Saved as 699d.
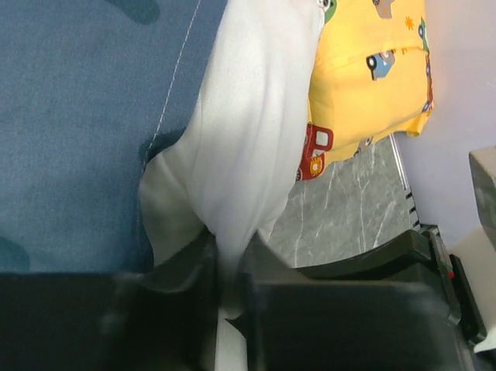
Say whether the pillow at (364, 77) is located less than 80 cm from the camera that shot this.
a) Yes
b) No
a
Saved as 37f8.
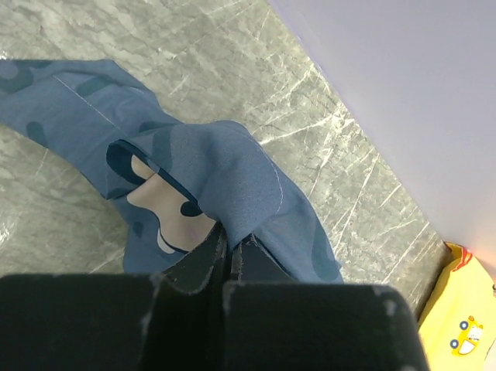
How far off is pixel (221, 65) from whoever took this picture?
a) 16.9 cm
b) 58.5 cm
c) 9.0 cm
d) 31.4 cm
d
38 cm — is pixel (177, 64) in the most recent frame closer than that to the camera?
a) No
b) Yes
b
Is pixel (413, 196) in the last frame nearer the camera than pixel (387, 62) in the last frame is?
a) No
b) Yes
a
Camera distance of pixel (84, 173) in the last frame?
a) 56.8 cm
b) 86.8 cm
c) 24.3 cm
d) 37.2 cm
c
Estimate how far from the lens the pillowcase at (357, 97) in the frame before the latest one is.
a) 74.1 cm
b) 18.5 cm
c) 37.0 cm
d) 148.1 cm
c
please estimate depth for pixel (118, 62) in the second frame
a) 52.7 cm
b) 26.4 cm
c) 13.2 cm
b
